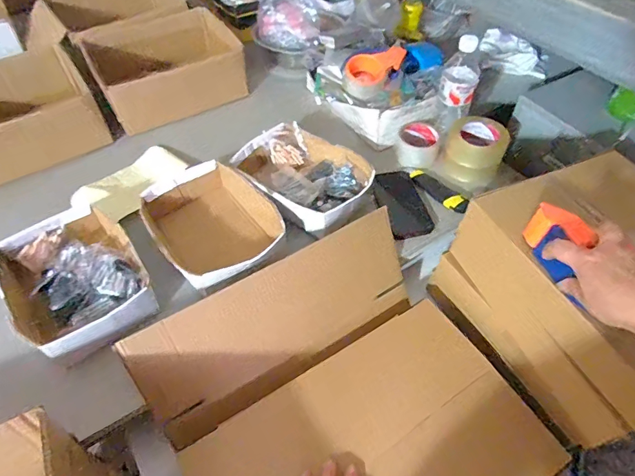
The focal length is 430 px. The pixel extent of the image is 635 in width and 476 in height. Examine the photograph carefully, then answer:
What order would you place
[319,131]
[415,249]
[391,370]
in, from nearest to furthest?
[391,370]
[415,249]
[319,131]

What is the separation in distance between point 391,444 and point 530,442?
189mm

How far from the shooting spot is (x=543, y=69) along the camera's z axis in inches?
45.75

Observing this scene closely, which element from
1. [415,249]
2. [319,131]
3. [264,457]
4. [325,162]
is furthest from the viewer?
[319,131]

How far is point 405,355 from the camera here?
0.662 meters

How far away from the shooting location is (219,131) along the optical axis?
101.8 cm

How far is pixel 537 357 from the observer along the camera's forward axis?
58.1cm

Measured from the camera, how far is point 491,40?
1.249m

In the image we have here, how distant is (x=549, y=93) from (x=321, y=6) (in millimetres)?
699

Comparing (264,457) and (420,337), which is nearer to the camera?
(264,457)

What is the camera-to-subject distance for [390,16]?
110.8cm

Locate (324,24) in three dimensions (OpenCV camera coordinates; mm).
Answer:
(21, -611, 1224)

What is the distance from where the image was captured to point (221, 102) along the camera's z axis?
105.7 cm

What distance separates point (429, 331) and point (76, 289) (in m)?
0.566

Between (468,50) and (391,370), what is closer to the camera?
(391,370)

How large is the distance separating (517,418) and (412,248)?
12.43 inches

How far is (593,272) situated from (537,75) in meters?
0.952

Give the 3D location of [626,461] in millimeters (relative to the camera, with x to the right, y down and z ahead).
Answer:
(349, 252, 482)

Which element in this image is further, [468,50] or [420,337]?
[468,50]

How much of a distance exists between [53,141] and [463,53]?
0.870 m

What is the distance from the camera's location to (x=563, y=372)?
1.784 feet

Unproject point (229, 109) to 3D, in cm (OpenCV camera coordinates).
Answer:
(-21.7, -31.5, 105.1)

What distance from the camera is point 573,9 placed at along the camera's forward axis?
64.0cm
